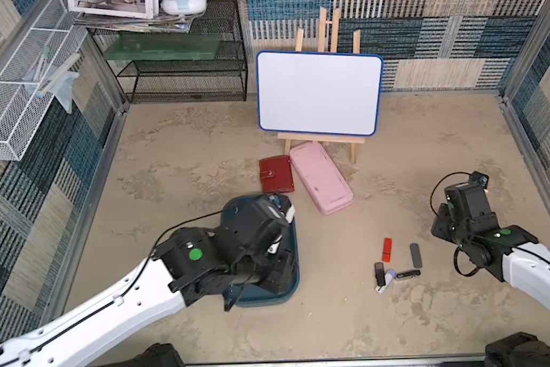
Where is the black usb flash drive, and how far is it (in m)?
(378, 267), 0.895 m
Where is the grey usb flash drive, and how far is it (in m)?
(415, 247), 0.929 m
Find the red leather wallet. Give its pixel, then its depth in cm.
(276, 177), 103.2 cm
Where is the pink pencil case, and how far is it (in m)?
(327, 186), 1.000 m
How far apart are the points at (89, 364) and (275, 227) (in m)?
0.258
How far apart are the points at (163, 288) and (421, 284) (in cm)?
60.8
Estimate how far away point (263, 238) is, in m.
0.550
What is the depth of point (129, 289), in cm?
45.9
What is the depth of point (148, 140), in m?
1.136
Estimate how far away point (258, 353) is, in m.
0.797
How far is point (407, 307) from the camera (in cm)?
84.9
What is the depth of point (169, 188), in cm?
103.9
